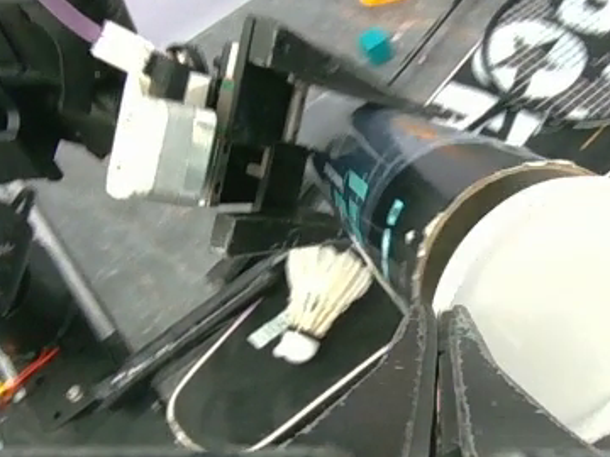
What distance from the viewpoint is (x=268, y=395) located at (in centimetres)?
55.0

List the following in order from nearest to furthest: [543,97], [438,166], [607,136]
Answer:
[438,166] < [607,136] < [543,97]

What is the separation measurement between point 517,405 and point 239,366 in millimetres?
498

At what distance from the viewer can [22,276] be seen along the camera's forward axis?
61.1cm

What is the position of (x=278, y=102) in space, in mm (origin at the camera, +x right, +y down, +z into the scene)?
(-12, -66, 395)

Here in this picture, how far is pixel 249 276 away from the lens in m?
0.61

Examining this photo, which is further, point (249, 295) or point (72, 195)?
point (72, 195)

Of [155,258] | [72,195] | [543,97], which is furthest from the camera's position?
[72,195]

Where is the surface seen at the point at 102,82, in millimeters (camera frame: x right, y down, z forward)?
(-101, -75, 401)

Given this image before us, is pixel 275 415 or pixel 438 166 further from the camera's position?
pixel 275 415

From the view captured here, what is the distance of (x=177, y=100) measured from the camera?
1.047 feet

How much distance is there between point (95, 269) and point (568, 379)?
0.60 m

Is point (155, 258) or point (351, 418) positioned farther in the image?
point (155, 258)

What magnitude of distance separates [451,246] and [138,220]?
0.59 meters

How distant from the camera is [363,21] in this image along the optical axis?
0.79m

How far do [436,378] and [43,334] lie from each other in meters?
0.58

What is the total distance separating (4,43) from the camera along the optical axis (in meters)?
0.38

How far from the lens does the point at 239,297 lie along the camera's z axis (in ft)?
1.99

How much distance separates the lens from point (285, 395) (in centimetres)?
54.5

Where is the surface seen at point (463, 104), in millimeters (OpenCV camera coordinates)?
(145, -114, 657)

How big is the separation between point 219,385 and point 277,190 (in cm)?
21.3

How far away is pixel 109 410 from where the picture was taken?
60.8 centimetres

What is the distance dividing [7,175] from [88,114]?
63mm
